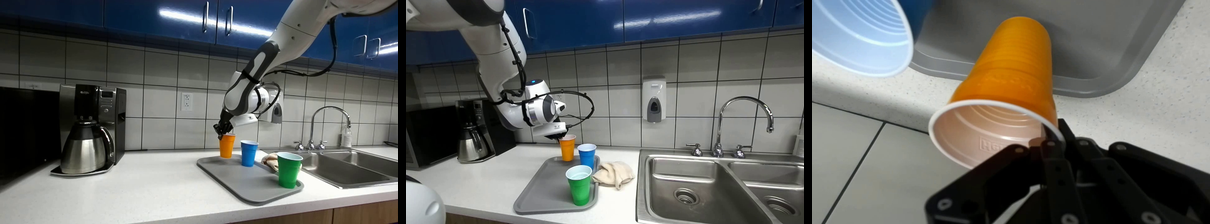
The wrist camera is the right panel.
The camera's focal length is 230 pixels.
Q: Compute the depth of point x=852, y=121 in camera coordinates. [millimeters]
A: 411 mm.
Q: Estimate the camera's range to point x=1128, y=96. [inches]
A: 12.5 in.
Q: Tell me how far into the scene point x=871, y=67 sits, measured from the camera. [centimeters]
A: 17.1 cm.
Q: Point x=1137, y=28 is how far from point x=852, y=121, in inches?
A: 18.4 in.
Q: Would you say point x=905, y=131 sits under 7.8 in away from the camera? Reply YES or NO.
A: NO.
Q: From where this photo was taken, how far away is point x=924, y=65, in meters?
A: 0.299 m.
